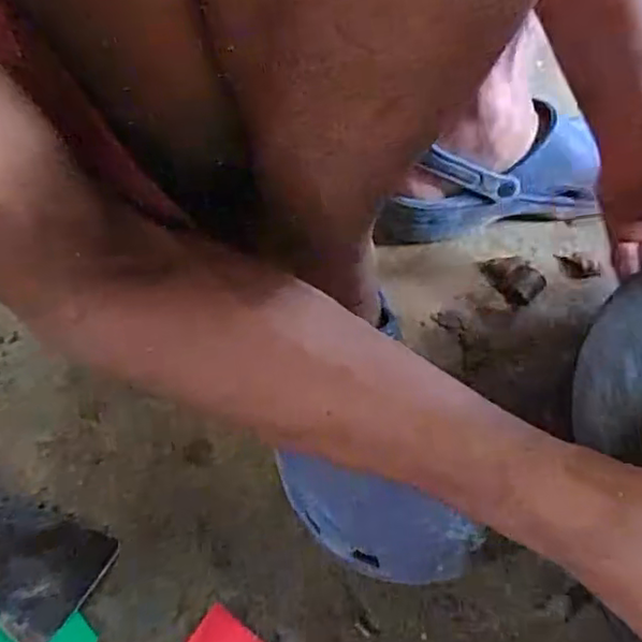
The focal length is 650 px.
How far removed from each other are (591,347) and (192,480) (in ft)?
0.886

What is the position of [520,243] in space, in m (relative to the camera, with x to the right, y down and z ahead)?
(0.176, -0.069, 0.569)

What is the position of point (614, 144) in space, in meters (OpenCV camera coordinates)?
(0.194, -0.116, 0.423)

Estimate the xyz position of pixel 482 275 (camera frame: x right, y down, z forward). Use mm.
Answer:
(135, -39, 538)

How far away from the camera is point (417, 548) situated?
370mm

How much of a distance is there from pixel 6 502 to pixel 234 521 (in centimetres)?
15.0

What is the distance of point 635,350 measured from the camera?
0.390m

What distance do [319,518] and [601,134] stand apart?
0.306 m

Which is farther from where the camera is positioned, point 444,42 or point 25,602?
point 25,602

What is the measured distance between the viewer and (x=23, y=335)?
0.516m

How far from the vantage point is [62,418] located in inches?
18.56

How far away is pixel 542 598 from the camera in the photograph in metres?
0.390

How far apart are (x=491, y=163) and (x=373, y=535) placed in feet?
1.005

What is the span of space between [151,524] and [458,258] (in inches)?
12.78

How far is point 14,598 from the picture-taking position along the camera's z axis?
15.50 inches

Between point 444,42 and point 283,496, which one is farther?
point 283,496

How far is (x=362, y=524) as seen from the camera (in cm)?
37.7

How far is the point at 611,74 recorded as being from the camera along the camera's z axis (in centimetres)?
40.4

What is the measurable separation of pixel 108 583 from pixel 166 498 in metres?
0.060

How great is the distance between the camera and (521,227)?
575 millimetres
